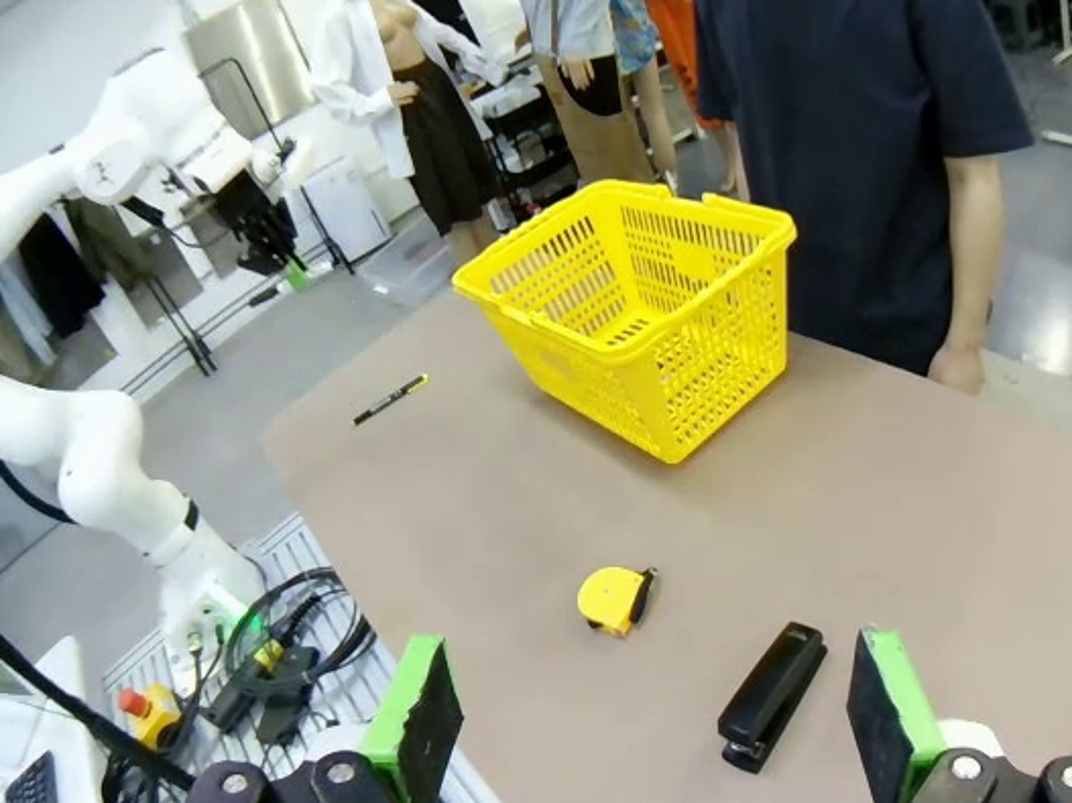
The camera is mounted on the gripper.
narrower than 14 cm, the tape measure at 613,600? yes
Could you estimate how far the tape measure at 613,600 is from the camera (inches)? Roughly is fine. 25 in
